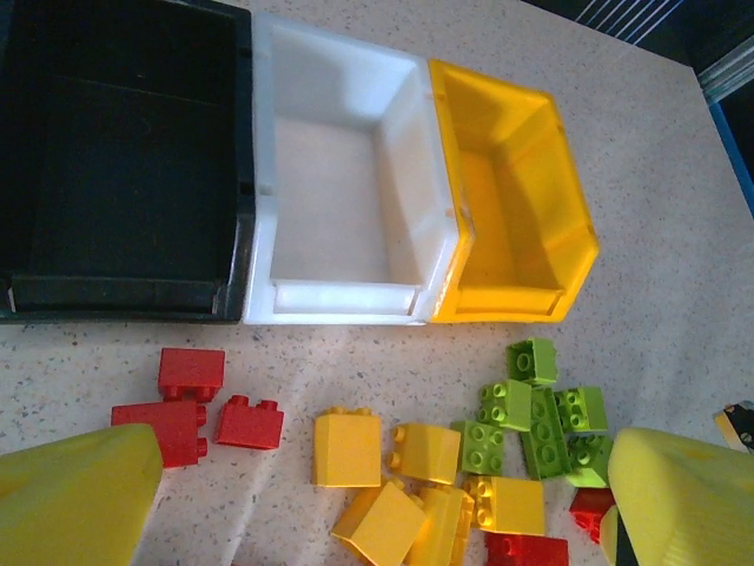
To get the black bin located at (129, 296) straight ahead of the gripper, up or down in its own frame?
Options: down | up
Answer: down
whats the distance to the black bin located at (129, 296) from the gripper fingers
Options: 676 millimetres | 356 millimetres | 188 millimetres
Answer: 188 millimetres
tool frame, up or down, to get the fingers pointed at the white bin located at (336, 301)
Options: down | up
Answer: down
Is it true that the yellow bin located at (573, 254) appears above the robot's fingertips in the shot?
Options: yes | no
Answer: yes
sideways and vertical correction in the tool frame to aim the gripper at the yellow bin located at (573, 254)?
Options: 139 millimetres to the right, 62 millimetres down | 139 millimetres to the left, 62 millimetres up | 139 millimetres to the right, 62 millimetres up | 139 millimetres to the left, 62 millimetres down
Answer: 139 millimetres to the right, 62 millimetres down
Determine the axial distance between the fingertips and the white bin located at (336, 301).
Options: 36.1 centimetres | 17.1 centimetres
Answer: 17.1 centimetres
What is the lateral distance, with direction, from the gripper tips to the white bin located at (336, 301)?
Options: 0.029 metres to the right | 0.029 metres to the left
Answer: 0.029 metres to the left
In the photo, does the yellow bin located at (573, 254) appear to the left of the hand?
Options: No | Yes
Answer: No
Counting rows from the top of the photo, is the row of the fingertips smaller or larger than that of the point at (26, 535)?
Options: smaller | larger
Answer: smaller
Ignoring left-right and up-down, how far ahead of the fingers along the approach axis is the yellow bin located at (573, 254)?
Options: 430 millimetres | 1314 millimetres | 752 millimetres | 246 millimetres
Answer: 246 millimetres
